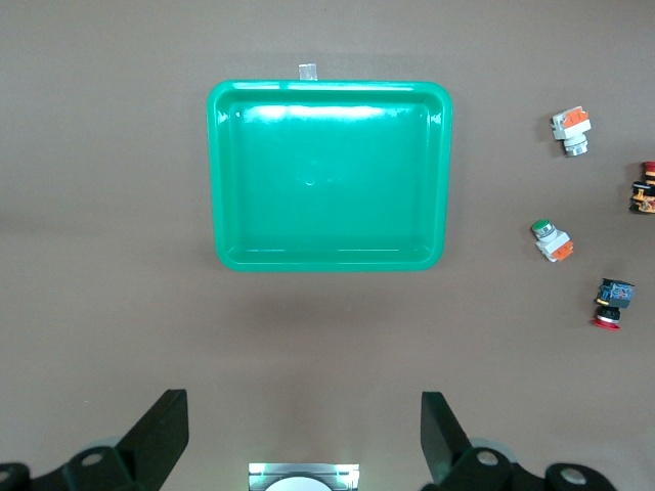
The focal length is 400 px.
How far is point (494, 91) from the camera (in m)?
0.561
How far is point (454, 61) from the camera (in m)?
0.549
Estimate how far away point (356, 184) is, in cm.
58.8
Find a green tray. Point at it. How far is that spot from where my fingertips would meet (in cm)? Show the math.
Where the fingertips would meet: at (305, 399), depth ≈ 16.4 cm
Green tray: at (329, 171), depth ≈ 58.2 cm
Forward = object depth - fingertip depth = 58.2 - 16.4 = 41.8 cm
Right of the fingertips ≈ 0.8 cm
Down from the fingertips ≈ -17.7 cm
Total distance = √(forward² + right² + down²) = √(41.8² + 0.8² + (-17.7)²) = 45.4 cm
